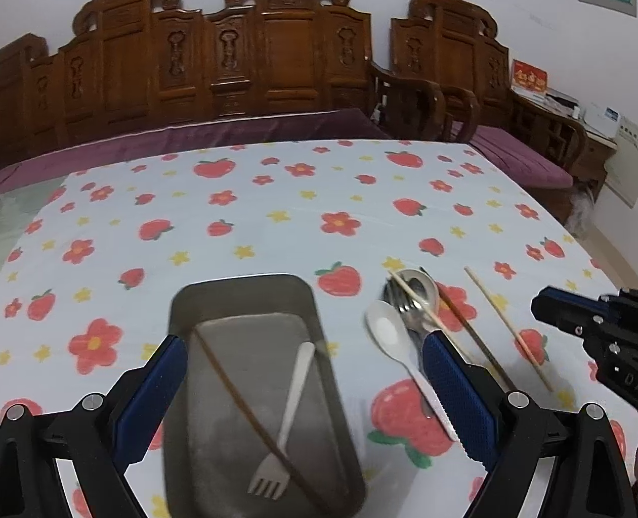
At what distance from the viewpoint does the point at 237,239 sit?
392 mm

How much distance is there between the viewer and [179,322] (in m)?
0.251

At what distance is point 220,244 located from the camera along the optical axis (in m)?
0.382

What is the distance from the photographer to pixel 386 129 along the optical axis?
1.045m

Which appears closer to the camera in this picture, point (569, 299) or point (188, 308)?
point (569, 299)

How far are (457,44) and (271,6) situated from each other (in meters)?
0.878

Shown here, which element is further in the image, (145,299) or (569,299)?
(145,299)

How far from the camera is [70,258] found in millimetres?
343

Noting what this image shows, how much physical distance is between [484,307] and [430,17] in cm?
144.1

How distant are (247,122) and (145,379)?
114.5cm

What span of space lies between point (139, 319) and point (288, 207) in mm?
262

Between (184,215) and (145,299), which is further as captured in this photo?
(184,215)

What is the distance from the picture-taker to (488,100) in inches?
50.19

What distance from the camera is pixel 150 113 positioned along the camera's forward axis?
41.08 inches

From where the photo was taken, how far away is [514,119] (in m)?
1.260

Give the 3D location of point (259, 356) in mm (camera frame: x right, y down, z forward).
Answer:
(-53, 89, 269)

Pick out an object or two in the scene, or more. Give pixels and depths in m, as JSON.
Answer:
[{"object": "dark chopstick", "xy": [236, 392], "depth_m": 0.240}, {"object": "carved wooden bench", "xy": [256, 59], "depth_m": 1.045}, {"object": "white spoon", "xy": [387, 332], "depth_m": 0.293}, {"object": "purple cushion", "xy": [256, 130], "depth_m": 1.013}, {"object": "white fork", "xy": [294, 392], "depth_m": 0.244}, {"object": "thin pale stick", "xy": [413, 294], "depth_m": 0.298}]

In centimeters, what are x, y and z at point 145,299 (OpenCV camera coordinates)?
(-19.3, 4.7, 30.8)
